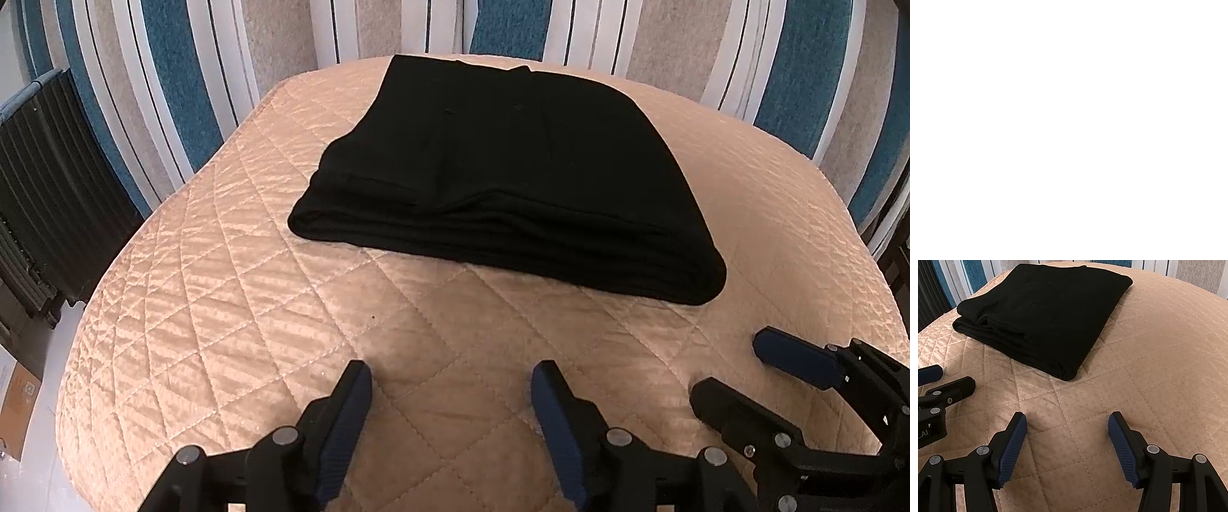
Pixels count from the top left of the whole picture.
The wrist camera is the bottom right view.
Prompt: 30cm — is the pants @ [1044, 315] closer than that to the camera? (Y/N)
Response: Y

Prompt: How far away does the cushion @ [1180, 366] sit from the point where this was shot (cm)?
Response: 12.3cm

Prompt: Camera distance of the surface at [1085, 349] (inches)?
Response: 5.0in

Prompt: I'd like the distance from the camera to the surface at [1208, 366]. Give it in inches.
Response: 4.7in

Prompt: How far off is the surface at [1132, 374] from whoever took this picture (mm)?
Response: 126mm

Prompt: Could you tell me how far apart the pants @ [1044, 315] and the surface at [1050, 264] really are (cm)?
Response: 36.6cm

